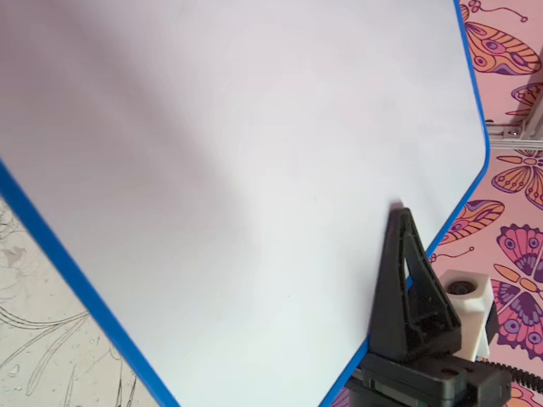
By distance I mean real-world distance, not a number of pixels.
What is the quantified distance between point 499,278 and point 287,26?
0.763m

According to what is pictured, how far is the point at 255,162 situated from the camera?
0.147 metres

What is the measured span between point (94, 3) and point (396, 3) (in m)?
0.170

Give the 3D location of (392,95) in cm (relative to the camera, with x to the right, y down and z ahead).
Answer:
(6.7, -5.6, 21.6)

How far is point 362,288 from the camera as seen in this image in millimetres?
200

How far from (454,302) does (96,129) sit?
0.264 m

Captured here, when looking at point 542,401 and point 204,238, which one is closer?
point 204,238

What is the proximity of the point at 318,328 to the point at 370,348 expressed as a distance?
0.044 metres

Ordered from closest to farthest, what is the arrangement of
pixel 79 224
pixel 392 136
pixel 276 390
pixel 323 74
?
pixel 79 224 → pixel 276 390 → pixel 323 74 → pixel 392 136

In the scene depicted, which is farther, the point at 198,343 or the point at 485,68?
the point at 485,68

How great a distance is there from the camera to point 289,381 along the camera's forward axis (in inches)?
6.33

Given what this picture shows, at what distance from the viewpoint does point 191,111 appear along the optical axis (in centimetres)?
12.7

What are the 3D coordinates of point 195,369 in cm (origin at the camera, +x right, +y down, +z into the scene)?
(-2.9, 5.9, 12.8)

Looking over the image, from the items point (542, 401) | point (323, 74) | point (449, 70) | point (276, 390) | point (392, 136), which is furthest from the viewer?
point (542, 401)

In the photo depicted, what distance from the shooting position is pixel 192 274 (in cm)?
12.7

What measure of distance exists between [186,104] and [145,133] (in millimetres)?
18

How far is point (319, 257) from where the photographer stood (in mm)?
175

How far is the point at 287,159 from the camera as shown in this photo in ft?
0.523

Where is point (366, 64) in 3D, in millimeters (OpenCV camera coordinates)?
(48, -67, 199)

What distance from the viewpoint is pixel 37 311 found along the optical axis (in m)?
0.227

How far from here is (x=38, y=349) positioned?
23.0cm

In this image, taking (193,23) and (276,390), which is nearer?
(193,23)

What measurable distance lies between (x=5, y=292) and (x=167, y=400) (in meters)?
0.159
